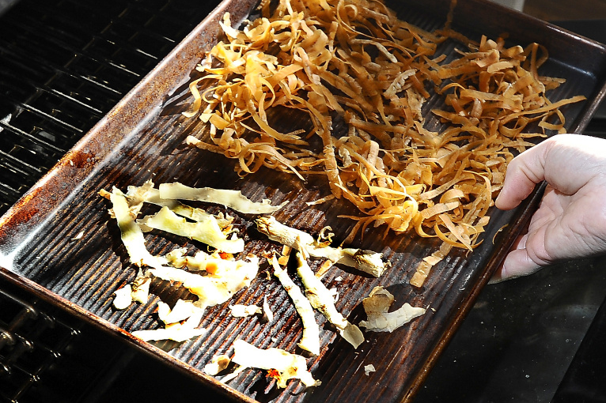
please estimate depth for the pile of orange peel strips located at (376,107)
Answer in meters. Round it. 0.85 m
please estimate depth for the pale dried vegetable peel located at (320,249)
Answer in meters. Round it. 0.77 m
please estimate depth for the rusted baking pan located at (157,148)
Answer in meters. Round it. 0.82 m
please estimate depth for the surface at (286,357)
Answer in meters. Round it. 0.71 m
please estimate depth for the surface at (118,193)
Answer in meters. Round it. 0.78 m
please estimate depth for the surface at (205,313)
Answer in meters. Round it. 0.74 m
